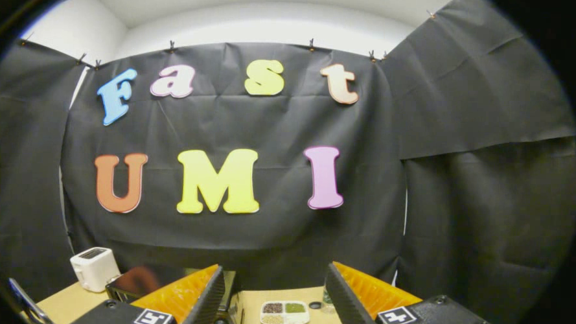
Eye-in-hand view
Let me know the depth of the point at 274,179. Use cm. Around 88.2 cm
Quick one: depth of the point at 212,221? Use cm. Around 79.0 cm
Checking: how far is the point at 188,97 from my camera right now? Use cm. Around 87.9 cm
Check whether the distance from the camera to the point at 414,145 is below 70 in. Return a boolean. True
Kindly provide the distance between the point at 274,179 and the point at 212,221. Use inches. Around 13.1 in
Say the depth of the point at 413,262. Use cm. Around 75.0 cm
